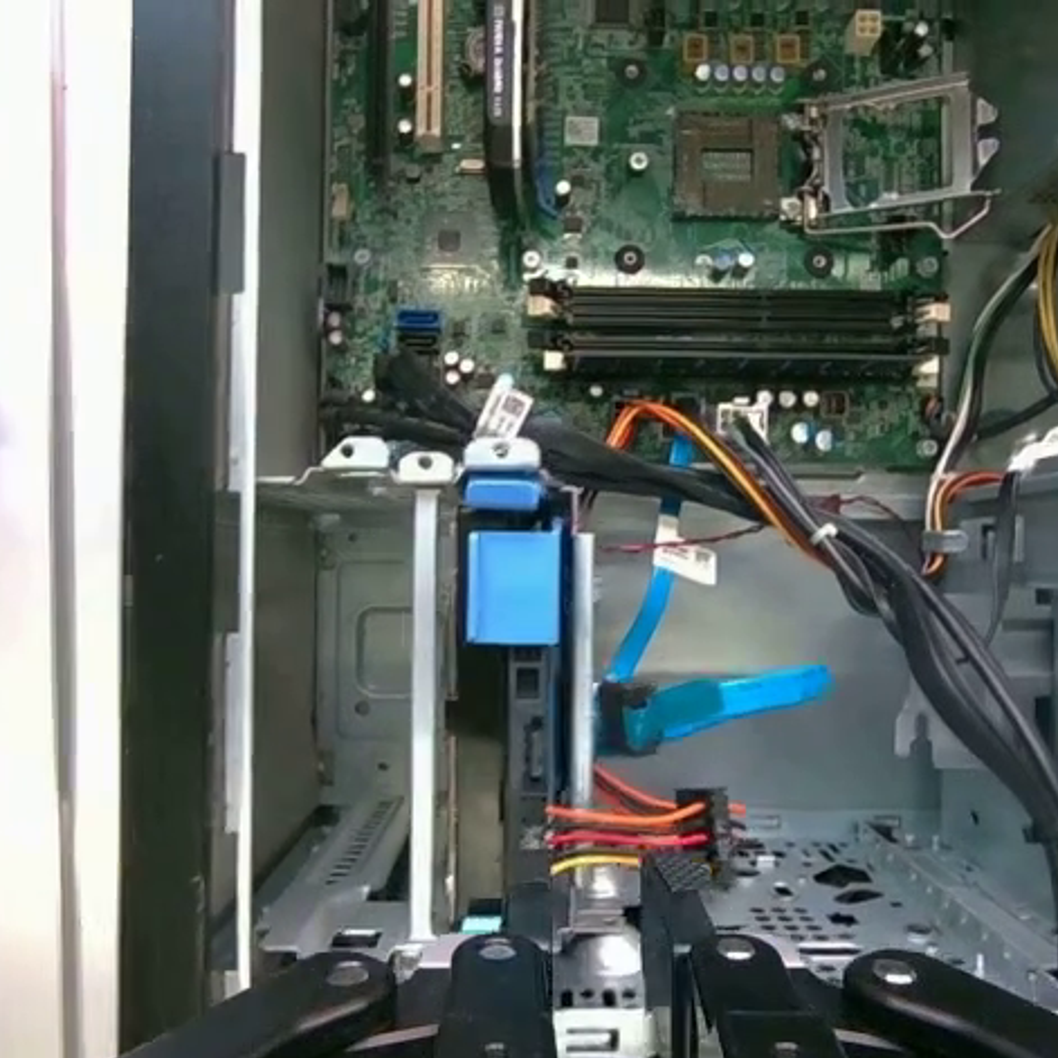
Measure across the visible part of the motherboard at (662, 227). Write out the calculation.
Physical size: about 24.1 cm
Endpoints: (330, 217), (943, 236)
Size in pixels = sqrt((943 - 330)^2 + (236 - 217)^2) = 613 px
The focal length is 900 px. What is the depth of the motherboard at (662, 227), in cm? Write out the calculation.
Distance from the camera = focal length * physical size / size in pixels = 900 * 24.1 / 613 = 35.4 cm
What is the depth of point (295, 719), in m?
0.324
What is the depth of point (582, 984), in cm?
20.7
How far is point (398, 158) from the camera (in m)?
0.349
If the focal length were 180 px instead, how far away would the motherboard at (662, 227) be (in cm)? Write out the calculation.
Distance from the camera = focal length * physical size / size in pixels = 180 * 24.1 / 613 = 7.1 cm
